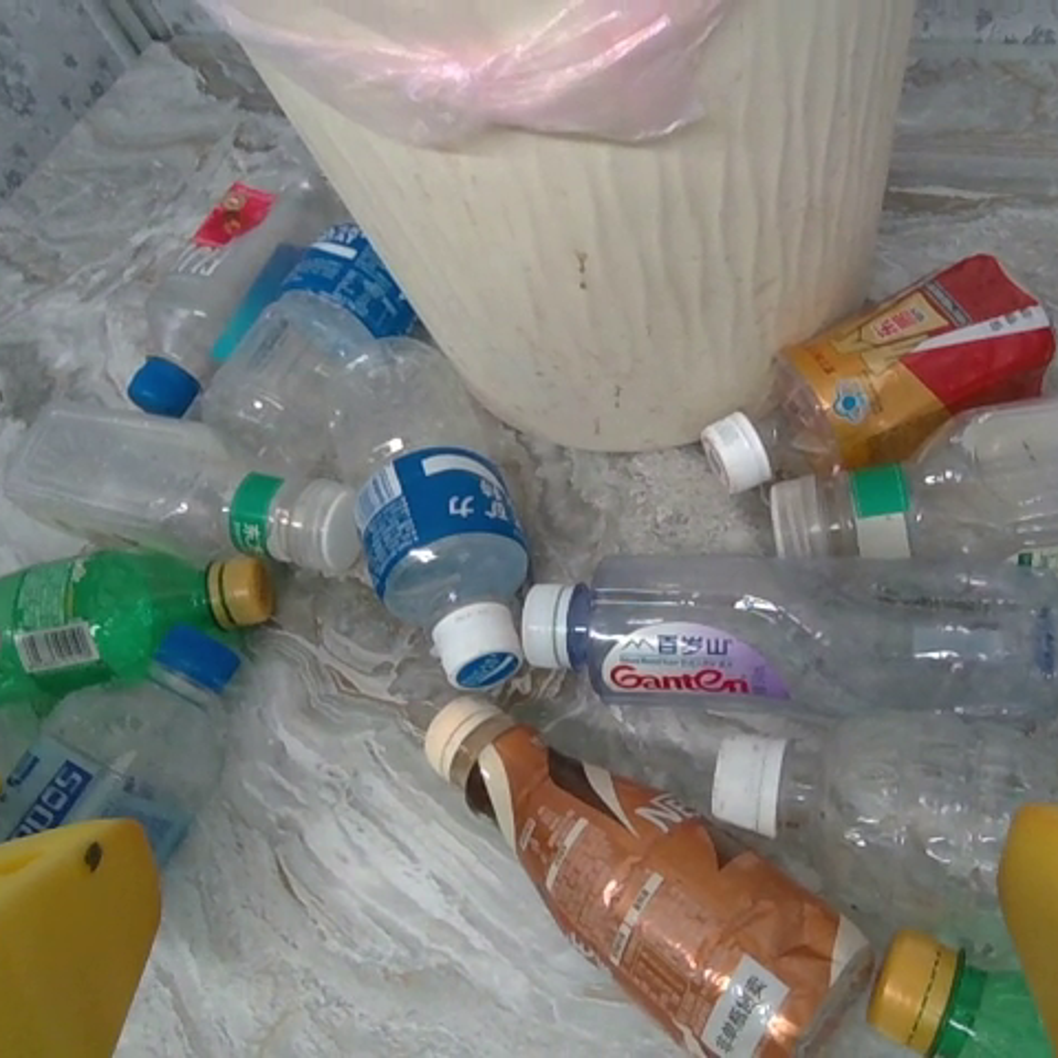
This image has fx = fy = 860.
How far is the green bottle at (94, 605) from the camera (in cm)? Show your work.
Physical size ≈ 5.6 cm
Endpoints: (83, 555), (111, 682)
Apparent size = √((111 − 83)² + (682 − 555)²) = 130 px
Distance = focal length × physical size ÷ apparent size = 860 × 5.6 ÷ 130 = 37.0 cm
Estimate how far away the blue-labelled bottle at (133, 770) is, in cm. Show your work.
Physical size ≈ 6.9 cm
Endpoints: (49, 716), (197, 812)
Apparent size = √((197 − 49)² + (812 − 716)²) = 176 px
Distance = focal length × physical size ÷ apparent size = 860 × 6.9 ÷ 176 = 33.7 cm
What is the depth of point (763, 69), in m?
0.237
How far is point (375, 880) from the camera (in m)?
0.326
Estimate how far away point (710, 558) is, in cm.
30.4
